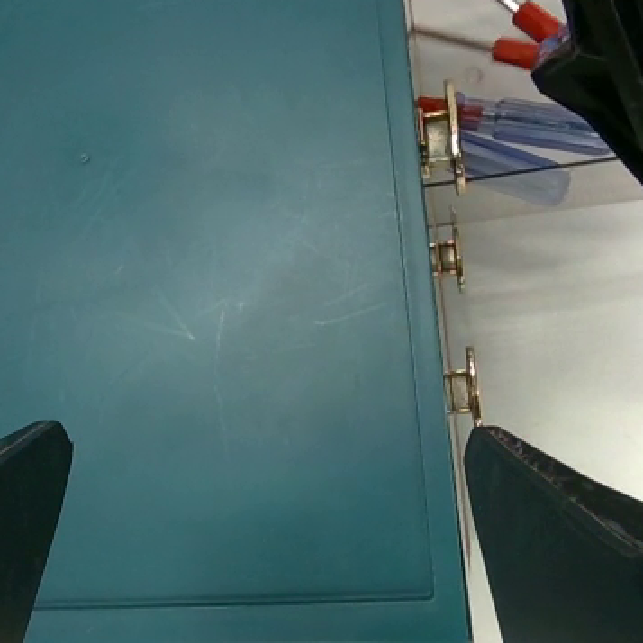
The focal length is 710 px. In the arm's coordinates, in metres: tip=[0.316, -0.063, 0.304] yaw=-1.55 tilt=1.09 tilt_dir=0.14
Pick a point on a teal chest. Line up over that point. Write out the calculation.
Teal chest: at (121, 240)
Spot straight below the gripper: (320, 454)
Gap right in the picture ≈ -0.068 m
Gap up in the picture ≈ 0.072 m
Picture right, in the arm's axes = (cos(yaw), sin(yaw)) = (cos(-1.55), sin(-1.55)) = (0.021, -1.000)
Picture up, in the arm's axes = (-sin(yaw), cos(yaw)) = (1.000, 0.021)
Move = gap right × picture right + gap up × picture up = -0.068 × (0.021, -1.000) + 0.072 × (1.000, 0.021) = (0.071, 0.070) m
Goal = tip + move = (0.316, -0.063) + (0.071, 0.070) = (0.387, 0.007) m
Distance to move = √(0.071² + 0.070²) = 0.100 m
Lined up to begin with (within 0.02 m)? 0.100 ≥ 0.02, so no
